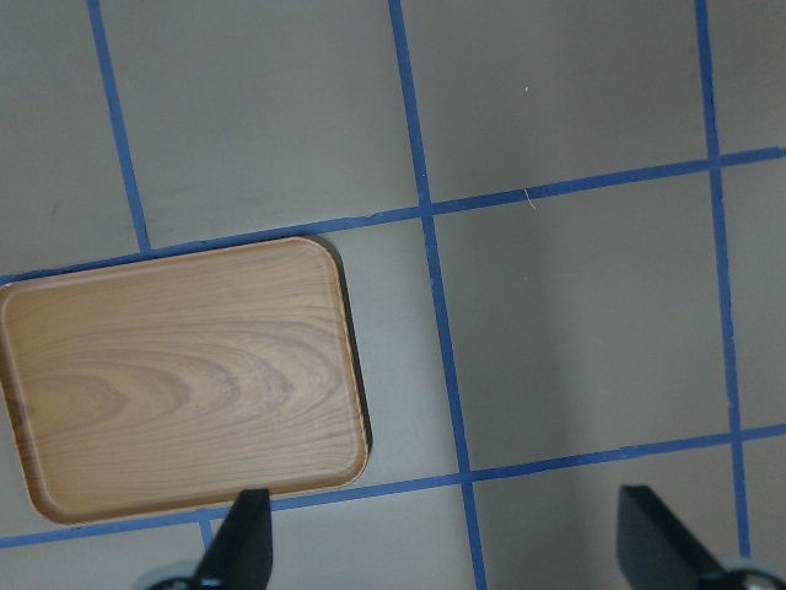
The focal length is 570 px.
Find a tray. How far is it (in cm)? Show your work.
Position in the image: (184, 381)
Edges: (9, 411), (358, 355)
Apparent size = sqrt((358 - 9)^2 + (411 - 355)^2) = 353 px
Real size: about 31.4 cm
Distance from the camera = focal length * real size / apparent size = 570 * 31.4 / 353 = 50.7 cm
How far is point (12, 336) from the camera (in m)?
0.495
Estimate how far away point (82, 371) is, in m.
0.498
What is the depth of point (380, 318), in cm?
49.1
